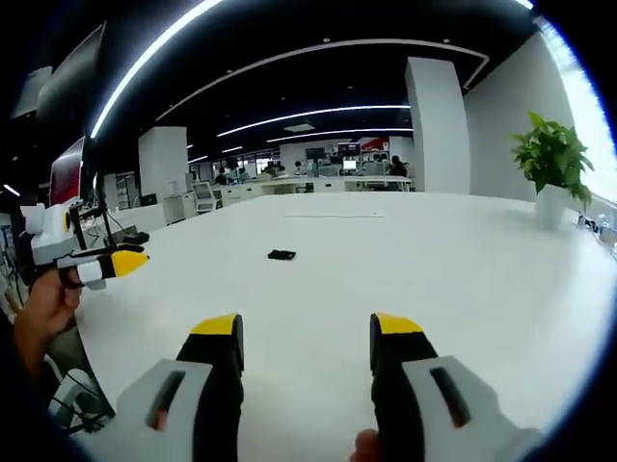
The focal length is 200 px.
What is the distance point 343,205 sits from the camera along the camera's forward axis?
74.8 cm

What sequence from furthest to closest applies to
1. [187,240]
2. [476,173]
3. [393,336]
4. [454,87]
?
[476,173], [454,87], [187,240], [393,336]

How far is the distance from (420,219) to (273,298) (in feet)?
1.440

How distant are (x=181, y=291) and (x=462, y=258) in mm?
406

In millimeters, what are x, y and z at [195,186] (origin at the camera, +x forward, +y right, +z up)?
(3108, -1946, 767)

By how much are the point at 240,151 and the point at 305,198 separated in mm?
5064

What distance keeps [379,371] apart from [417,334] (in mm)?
25

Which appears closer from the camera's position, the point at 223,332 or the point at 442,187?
the point at 223,332

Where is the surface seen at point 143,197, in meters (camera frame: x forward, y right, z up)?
(3.535, -3.780, 0.751)

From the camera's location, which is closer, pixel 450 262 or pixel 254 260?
pixel 450 262

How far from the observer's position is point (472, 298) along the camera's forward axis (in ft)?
0.515

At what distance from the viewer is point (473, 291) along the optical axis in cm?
16.9

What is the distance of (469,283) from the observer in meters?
0.185

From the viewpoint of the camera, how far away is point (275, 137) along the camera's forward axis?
5050mm

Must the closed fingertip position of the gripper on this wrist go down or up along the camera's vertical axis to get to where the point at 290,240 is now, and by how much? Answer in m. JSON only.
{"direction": "up", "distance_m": 0.036}

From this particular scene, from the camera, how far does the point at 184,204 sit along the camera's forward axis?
332.9 centimetres

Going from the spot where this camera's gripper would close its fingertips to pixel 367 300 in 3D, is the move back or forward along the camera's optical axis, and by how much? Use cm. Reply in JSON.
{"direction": "forward", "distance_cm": 6.6}

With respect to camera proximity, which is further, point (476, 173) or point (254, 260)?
point (476, 173)

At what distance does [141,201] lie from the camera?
355.2 cm

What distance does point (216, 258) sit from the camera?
326 mm

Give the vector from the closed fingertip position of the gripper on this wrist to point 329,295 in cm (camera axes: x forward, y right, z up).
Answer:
(8.2, 1.2, -1.5)

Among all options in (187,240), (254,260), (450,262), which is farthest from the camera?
(187,240)

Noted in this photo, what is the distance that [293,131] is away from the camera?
16.248 feet

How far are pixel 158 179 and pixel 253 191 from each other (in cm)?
261.5

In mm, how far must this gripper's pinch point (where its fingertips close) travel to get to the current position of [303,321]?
54

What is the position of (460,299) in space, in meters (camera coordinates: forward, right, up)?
(0.163, 0.163, -0.074)

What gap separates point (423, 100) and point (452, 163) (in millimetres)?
901
